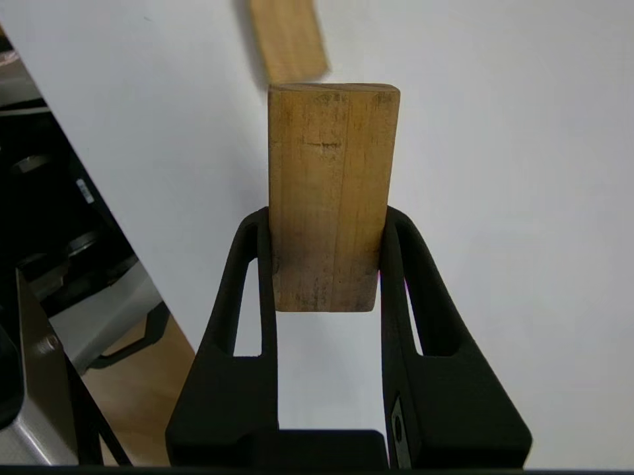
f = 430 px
Determine whether the surface at (285, 349) is positioned farther from the camera than the rectangular block located at (331, 191). (Y/N)
Answer:
Y.
Going by depth from the camera, is the surface at (363, 365) the nearer one relative to the surface at (295, 243)? (Y/N)
Answer:
N.
Tell me how far it is between the surface at (285, 349) and the rectangular block located at (331, 191).
Answer:
Around 19.7 cm.
Quick sanity check: the surface at (572, 196) more than 20 cm out from the camera? (Y/N)
Answer:
Y.
From where this photo was taken, how far away is the surface at (473, 177)?
Answer:
Around 29.2 cm.
What's the depth to the surface at (200, 233)?
Answer:
Around 26.7 cm.
If I drew a straight line from the surface at (200, 233) to the surface at (535, 221), how long would it be?
Answer:
Around 22.7 cm.
